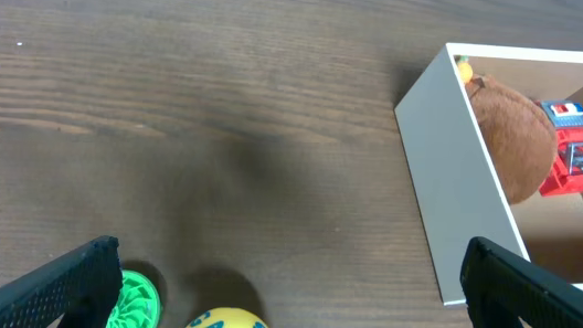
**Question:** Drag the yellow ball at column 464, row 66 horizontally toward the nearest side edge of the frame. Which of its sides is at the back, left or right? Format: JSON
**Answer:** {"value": "left"}

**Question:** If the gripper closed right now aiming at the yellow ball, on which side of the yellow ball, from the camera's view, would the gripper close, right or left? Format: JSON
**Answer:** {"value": "left"}

